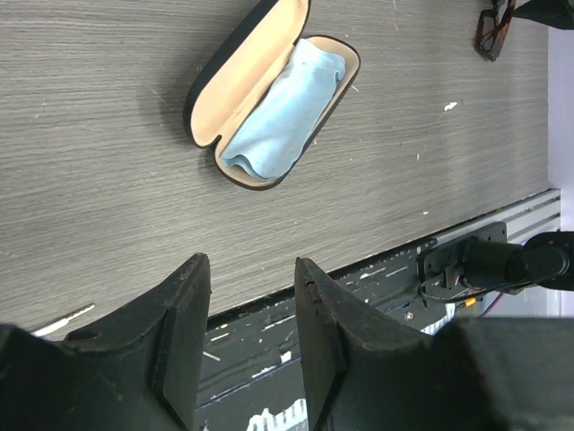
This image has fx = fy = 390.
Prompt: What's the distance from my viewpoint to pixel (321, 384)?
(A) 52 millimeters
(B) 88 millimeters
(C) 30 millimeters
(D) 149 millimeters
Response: B

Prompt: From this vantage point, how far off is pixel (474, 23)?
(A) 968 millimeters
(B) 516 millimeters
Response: B

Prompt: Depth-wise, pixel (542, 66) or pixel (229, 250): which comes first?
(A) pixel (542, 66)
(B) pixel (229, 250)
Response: B

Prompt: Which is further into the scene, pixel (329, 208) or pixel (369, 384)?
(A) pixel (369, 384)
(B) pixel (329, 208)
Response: B

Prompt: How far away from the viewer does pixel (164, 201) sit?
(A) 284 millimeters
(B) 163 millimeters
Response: A

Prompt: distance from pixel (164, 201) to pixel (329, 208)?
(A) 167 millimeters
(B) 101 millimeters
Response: A

